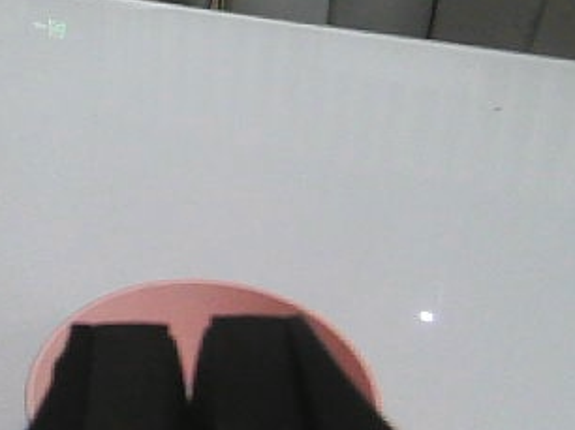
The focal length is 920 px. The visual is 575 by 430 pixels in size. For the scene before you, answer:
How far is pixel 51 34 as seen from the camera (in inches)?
31.86

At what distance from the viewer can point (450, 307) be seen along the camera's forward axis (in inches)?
20.67

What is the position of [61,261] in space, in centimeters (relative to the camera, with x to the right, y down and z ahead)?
(-13.0, 2.7, 52.1)

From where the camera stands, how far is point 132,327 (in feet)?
0.38

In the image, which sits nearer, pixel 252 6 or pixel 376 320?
pixel 376 320

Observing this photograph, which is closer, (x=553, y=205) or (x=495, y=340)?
(x=495, y=340)

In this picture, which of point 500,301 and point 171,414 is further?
point 500,301

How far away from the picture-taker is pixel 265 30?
0.85m

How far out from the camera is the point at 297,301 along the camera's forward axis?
51.5 centimetres

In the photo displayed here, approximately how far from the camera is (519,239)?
0.59 m

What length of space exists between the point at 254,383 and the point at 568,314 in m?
0.46

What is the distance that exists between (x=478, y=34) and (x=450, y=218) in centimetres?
58.1

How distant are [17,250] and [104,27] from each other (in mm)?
364

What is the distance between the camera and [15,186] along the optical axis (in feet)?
1.92

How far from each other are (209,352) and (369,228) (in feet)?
1.56

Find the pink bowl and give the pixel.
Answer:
[117, 318]

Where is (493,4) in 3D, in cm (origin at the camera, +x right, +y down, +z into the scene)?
(24.2, -25.0, 111.1)

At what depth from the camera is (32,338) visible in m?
0.46
